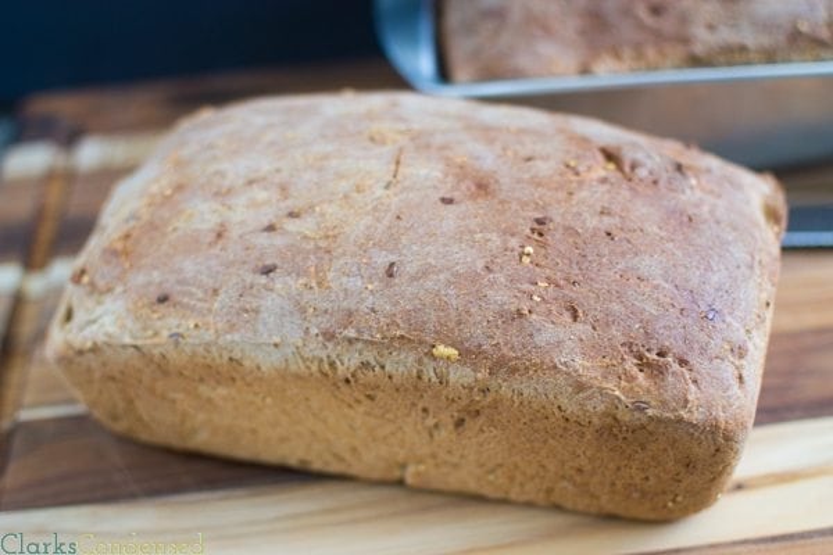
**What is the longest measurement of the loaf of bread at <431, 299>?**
21.0 cm

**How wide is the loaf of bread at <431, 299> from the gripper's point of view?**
11.7 cm

